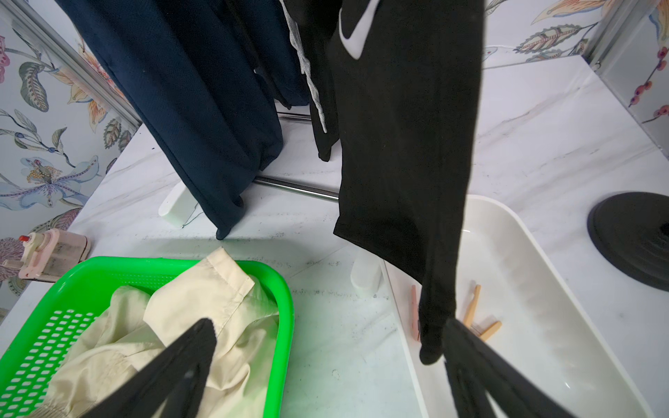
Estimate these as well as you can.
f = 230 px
Is the white tray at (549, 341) to the gripper's left or to its right?
Answer:
right
tcp to the white tray along the approach axis, how far
I need it in cm.
Answer:
9.9 cm
In the wrist camera's image, what's the vertical gap between the white tray and the gripper's pointing direction in cm?
Answer:
14.8 cm down
